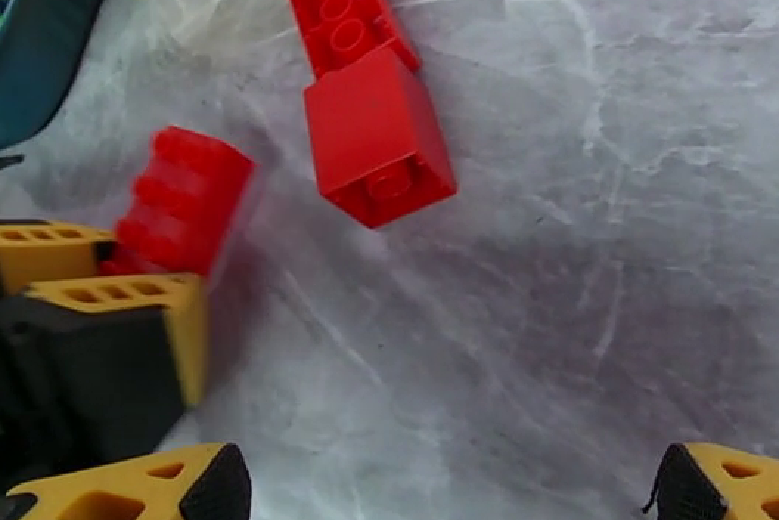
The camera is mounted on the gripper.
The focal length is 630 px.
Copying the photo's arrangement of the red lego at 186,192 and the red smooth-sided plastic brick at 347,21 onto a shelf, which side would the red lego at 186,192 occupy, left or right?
left
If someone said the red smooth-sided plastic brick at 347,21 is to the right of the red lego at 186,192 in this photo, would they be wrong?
no
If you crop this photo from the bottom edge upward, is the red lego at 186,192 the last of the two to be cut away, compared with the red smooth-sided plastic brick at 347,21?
no
